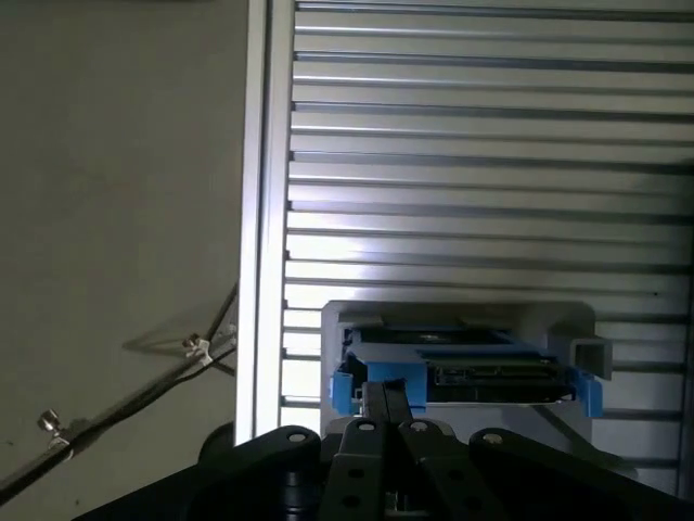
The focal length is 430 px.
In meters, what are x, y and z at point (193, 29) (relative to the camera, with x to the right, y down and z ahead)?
(-0.413, -0.638, 1.146)

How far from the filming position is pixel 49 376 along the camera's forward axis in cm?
121.2

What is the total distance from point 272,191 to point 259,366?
0.141 m

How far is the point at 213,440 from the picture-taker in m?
1.098

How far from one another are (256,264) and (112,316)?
1.032m

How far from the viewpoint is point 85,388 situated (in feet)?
3.936

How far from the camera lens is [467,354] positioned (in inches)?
8.30

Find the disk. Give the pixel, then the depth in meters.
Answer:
[455, 365], 0.192 meters

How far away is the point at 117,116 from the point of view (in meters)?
1.173

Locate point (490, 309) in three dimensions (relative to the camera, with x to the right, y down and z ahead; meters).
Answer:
(0.114, 0.034, 0.339)

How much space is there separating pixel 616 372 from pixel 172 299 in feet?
3.527

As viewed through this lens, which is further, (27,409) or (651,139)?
(27,409)

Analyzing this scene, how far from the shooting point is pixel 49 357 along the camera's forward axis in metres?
1.213

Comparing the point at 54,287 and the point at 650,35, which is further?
the point at 54,287

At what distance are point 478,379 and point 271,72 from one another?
283mm

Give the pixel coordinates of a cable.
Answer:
[130, 402]

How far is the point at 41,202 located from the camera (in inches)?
47.89

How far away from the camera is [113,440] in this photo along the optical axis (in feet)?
3.881
